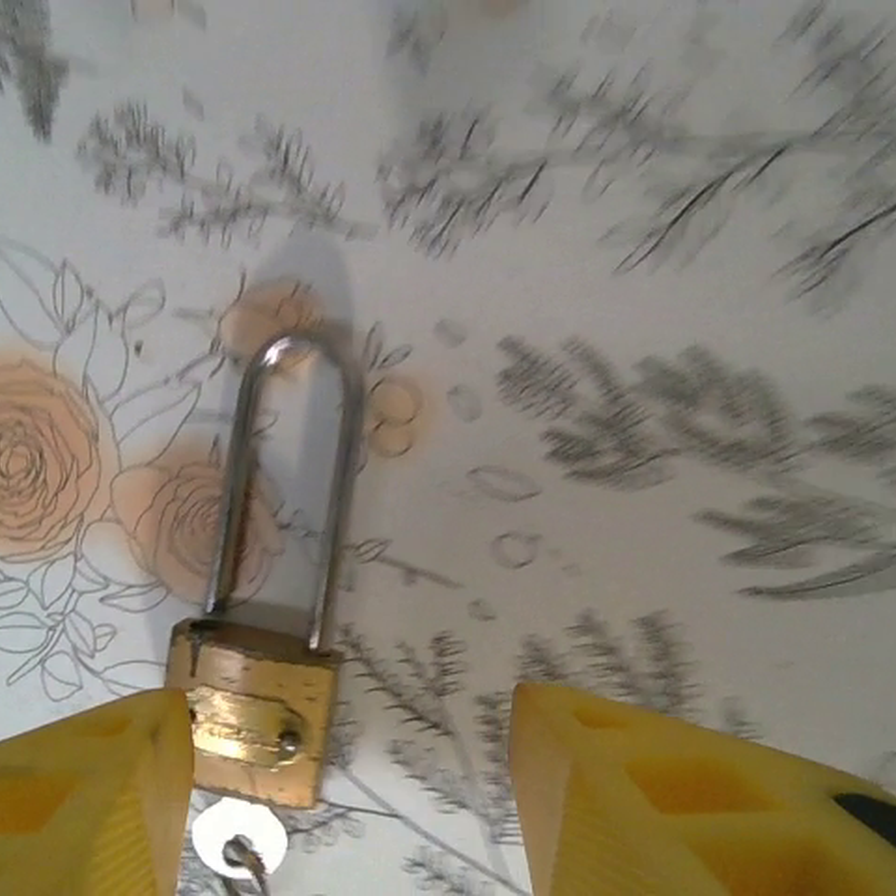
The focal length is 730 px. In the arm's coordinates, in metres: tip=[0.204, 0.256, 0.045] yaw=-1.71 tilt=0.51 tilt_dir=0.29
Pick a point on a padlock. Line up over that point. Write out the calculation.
Padlock: at (254, 704)
Going straight down, the gripper lands at: (394, 656)
Offset right in the picture ~ -0.022 m
Offset up in the picture ~ -0.006 m
Picture right, in the arm's axes = (cos(yaw), sin(yaw)) = (cos(-1.71), sin(-1.71)) = (-0.139, -0.990)
Picture up, in the arm's axes = (-sin(yaw), cos(yaw)) = (0.990, -0.139)
Move = offset right * picture right + offset up * picture up = -0.022 * (-0.139, -0.990) + (-0.006) * (0.990, -0.139) = (-0.003, 0.023) m
New position = tip + move = (0.204, 0.256) + (-0.003, 0.023) = (0.201, 0.279) m
Distance to move = sqrt((-0.003)**2 + 0.023**2) = 0.023 m
Lined up to begin with (within 0.02 m)? 0.023 >= 0.02, so no
